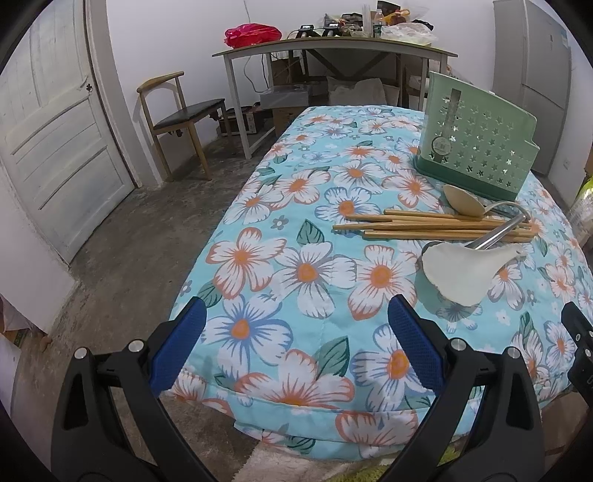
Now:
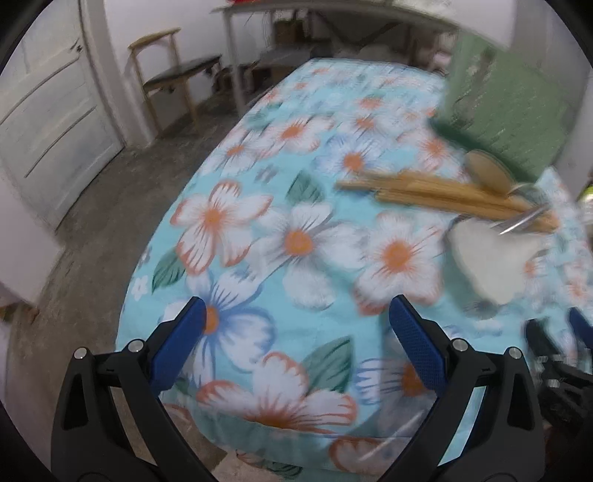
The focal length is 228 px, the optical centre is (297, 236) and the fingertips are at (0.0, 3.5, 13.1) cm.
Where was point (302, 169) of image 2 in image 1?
[307, 218]
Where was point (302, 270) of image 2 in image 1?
[310, 291]
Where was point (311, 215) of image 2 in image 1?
[315, 252]
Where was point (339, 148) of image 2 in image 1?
[335, 198]
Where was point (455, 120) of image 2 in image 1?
[433, 157]
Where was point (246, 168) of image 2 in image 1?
[263, 218]
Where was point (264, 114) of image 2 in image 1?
[273, 169]
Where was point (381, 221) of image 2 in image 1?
[367, 252]
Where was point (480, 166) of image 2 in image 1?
[453, 197]
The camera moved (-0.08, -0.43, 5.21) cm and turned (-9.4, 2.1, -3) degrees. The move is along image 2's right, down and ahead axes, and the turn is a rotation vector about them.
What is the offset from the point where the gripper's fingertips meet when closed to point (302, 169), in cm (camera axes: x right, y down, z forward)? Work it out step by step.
Same point in image 1: (307, 218)
Lens distortion: too large to triangulate
Depth by eye ~ 16.6 cm
Right of the camera = (x - centre x) * depth / focal length = (302 - 297) * 16.6 / 228 = 0.4 cm
Down from the camera = (y - centre y) * depth / focal length = (169 - 236) * 16.6 / 228 = -4.9 cm
From the fingertips = (right, down, depth) - fingertips = (0.4, -4.9, 16.6) - (0.0, 3.5, 13.1) = (0.4, -8.4, 3.5) cm
Between the fingers? no
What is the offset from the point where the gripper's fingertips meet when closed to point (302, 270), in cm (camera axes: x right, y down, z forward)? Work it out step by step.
Same point in image 1: (310, 291)
Lens distortion: too large to triangulate
Depth by eye ~ 12.4 cm
Right of the camera = (x - centre x) * depth / focal length = (302 - 297) * 12.4 / 228 = 0.3 cm
Down from the camera = (y - centre y) * depth / focal length = (270 - 236) * 12.4 / 228 = 1.8 cm
From the fingertips = (right, down, depth) - fingertips = (0.3, 1.8, 12.4) - (0.0, 3.5, 13.1) = (0.3, -1.7, -0.7) cm
Between the fingers? maybe
